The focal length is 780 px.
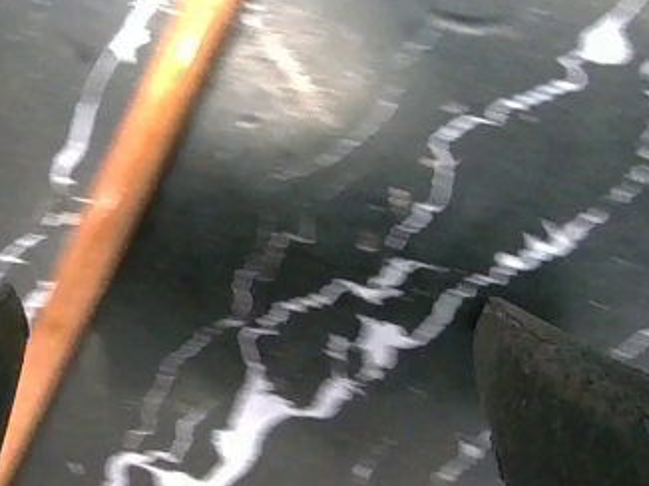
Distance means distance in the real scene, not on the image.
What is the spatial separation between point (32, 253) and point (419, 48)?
3.54 inches

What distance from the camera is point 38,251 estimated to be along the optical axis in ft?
0.532

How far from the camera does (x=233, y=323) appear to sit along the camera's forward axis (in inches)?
6.36

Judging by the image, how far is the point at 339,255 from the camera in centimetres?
15.6

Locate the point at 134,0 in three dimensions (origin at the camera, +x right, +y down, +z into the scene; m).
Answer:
(-0.037, -0.047, 0.148)

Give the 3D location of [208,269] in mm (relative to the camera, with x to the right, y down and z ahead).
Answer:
(-24, 5, 159)

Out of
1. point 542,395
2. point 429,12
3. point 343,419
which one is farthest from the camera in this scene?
point 343,419

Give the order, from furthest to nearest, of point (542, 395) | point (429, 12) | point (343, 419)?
1. point (343, 419)
2. point (429, 12)
3. point (542, 395)

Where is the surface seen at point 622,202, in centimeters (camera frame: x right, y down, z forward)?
(5.5, -0.8, 14.9)

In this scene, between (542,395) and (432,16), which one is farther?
(432,16)

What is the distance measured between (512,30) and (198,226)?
2.77 inches

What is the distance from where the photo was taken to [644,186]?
148mm

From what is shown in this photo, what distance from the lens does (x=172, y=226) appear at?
0.158 metres

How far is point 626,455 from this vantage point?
0.096m

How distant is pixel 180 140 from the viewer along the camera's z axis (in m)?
0.154

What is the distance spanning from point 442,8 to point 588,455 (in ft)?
0.265

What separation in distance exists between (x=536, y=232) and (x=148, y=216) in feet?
0.250

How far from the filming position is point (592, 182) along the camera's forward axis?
0.486 ft

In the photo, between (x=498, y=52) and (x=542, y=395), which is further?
(x=498, y=52)

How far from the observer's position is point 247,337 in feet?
0.531

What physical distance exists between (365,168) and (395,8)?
1.18 inches
